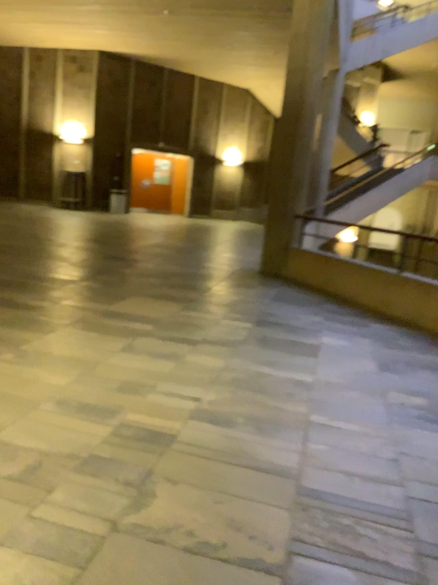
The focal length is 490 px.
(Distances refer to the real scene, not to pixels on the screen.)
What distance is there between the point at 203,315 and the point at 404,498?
2.60 m

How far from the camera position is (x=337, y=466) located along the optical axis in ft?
7.18

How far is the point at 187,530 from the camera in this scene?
5.56 ft

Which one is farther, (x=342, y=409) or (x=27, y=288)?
(x=27, y=288)

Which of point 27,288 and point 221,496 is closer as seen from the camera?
point 221,496

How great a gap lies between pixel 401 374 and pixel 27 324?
2789 mm

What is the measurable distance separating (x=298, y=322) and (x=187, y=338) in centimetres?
122

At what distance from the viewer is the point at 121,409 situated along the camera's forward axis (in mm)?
2533

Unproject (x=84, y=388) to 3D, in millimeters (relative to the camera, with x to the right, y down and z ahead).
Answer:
(-746, 570, 2736)

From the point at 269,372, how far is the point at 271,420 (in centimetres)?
67

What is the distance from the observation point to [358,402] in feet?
9.50

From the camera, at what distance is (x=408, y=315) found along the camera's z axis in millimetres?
4996

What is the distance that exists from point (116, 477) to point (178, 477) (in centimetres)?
25

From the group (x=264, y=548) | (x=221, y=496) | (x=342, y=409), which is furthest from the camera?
(x=342, y=409)

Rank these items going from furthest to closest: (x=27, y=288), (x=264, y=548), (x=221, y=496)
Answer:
(x=27, y=288) → (x=221, y=496) → (x=264, y=548)

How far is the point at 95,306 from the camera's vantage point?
4.38 metres

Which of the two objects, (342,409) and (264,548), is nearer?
(264,548)

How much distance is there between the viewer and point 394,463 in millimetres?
2260

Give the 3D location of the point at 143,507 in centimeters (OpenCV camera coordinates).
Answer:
(-27, 81, 179)

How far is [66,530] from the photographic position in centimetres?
165

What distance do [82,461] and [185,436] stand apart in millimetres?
494

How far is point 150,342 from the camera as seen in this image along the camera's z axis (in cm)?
357

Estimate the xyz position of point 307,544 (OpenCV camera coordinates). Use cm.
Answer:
(31, 88, 168)
